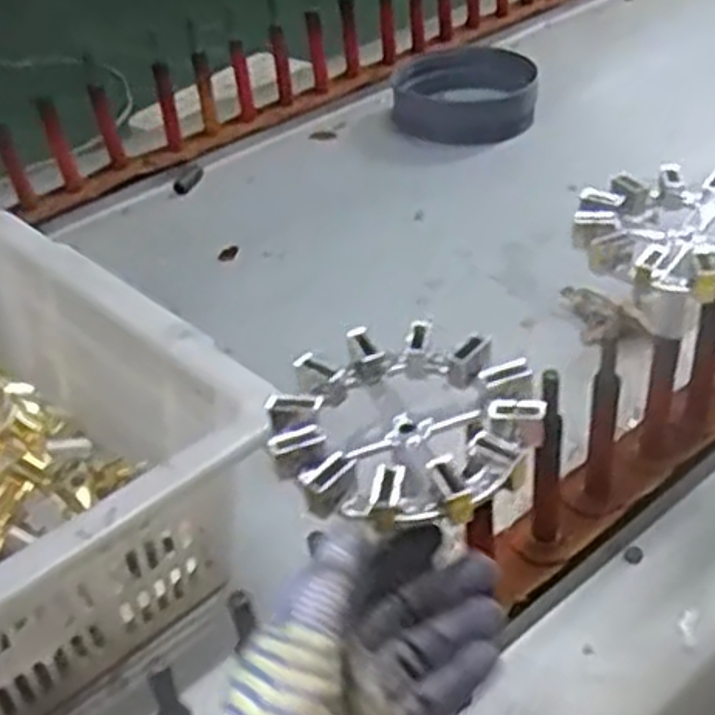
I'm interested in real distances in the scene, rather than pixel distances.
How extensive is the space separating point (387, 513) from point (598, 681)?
8.48 inches

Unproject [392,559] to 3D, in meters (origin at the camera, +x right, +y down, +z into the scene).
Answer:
(0.015, 0.088, 0.437)

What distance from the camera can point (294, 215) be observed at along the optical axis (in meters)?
1.02

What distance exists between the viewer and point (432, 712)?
1.369 feet

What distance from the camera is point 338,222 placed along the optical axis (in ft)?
3.28

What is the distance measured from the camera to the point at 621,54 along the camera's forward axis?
123.6 cm

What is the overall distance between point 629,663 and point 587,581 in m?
0.06

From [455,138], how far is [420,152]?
0.05 m

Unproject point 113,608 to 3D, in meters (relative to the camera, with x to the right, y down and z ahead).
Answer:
(-0.143, 0.148, 0.597)

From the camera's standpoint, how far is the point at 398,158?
1.09 meters

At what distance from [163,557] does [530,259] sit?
1.510 feet

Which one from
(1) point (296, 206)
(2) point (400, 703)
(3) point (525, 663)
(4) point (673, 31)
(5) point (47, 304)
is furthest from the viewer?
(4) point (673, 31)

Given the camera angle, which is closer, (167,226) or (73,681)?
(73,681)

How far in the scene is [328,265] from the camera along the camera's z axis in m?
0.95

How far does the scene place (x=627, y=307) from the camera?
80.7 cm

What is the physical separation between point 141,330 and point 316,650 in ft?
1.18

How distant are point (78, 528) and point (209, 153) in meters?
0.68

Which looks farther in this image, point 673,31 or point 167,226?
point 673,31

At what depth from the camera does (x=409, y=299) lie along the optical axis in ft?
2.96

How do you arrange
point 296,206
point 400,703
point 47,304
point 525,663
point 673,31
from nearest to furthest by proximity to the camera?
point 400,703 < point 525,663 < point 47,304 < point 296,206 < point 673,31

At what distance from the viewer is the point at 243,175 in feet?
3.57

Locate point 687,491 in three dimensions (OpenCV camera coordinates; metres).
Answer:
(0.222, 0.090, 0.669)

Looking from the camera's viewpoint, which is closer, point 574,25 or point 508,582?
point 508,582
